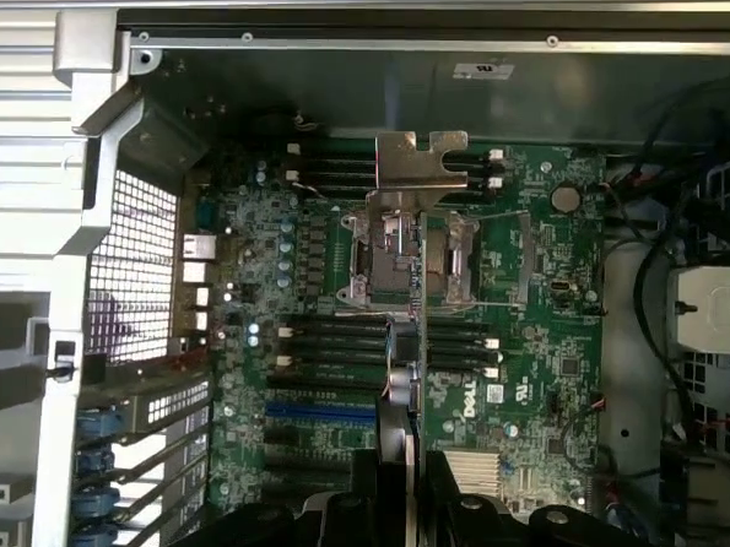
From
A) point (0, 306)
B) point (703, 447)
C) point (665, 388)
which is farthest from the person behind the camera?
point (0, 306)

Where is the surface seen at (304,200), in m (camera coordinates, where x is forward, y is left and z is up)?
(0.365, 0.045, 0.055)

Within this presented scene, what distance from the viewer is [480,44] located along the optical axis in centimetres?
22.2

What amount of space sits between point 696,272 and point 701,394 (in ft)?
0.351

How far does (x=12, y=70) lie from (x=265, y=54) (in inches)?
12.56

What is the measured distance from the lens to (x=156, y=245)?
0.310 metres

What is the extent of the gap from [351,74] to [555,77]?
10.9 centimetres

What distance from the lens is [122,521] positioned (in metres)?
0.256

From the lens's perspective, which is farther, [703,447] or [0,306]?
[0,306]

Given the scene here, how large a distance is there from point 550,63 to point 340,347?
225 millimetres

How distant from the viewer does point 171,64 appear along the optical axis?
0.240 metres

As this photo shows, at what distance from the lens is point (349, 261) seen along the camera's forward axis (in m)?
0.361

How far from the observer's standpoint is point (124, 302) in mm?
273

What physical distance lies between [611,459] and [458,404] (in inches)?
4.56

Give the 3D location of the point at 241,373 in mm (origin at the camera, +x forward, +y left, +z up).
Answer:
(363, 94, -76)

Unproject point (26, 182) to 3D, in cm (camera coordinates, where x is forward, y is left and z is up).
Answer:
(40.8, 28.8, 7.8)

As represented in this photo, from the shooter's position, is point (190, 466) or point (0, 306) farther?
point (0, 306)

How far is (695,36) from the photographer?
218mm

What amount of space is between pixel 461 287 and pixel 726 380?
175mm

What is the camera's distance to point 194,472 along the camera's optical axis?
34.0 centimetres

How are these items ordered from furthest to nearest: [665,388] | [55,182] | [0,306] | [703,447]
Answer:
[55,182] > [0,306] > [665,388] > [703,447]

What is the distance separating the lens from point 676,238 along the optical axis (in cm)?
34.5
